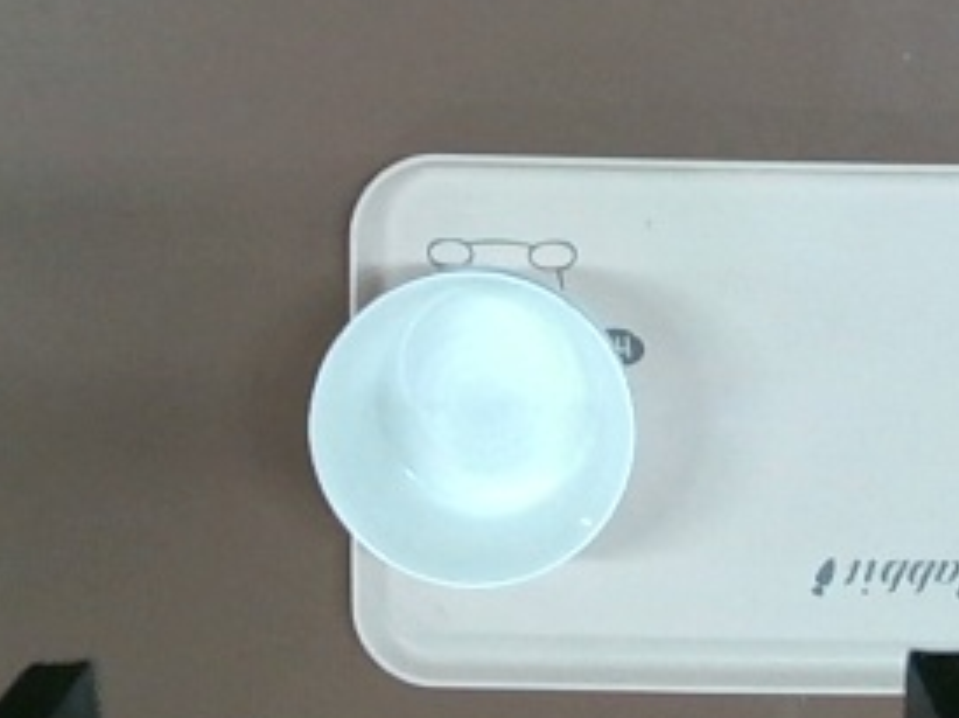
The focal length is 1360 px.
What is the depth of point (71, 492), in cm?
55.7
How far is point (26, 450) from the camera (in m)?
0.56
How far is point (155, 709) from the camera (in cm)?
56.7
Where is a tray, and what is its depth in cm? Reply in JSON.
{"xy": [869, 348], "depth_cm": 54.8}
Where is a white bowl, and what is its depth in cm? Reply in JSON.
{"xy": [470, 397], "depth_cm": 53.5}
